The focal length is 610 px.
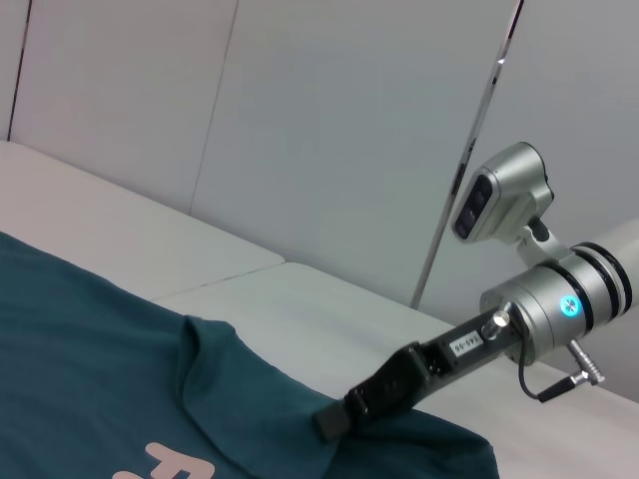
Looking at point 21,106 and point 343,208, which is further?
point 21,106

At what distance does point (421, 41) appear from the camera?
0.771 meters

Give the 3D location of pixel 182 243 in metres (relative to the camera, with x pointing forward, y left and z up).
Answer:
(0.796, 0.171, 0.000)

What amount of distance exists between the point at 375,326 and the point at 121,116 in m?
0.548

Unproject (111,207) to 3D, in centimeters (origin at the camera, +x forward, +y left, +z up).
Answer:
(86.2, 28.4, 5.2)

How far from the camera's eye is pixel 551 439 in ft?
1.794

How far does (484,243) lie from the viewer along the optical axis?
77.2 centimetres

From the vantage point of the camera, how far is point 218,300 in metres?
0.645

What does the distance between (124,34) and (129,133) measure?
0.149 meters

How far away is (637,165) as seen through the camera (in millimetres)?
697

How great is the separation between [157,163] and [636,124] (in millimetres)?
662

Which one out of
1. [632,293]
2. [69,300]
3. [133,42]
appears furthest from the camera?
[133,42]

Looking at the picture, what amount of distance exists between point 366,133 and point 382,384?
0.476 metres

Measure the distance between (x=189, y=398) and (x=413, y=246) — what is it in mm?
448

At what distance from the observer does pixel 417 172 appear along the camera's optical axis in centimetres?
79.4

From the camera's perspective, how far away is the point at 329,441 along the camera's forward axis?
41.3cm

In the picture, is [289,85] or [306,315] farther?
[289,85]

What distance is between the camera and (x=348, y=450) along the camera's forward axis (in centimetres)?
42.2

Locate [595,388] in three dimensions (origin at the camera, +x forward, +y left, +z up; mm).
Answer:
(705, -324, -167)

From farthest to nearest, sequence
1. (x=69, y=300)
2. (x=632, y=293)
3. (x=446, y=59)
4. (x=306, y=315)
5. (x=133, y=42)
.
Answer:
(x=133, y=42), (x=446, y=59), (x=306, y=315), (x=69, y=300), (x=632, y=293)

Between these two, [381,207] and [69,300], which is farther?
[381,207]

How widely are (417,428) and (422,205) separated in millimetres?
416

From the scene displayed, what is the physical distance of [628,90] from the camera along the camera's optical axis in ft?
2.267
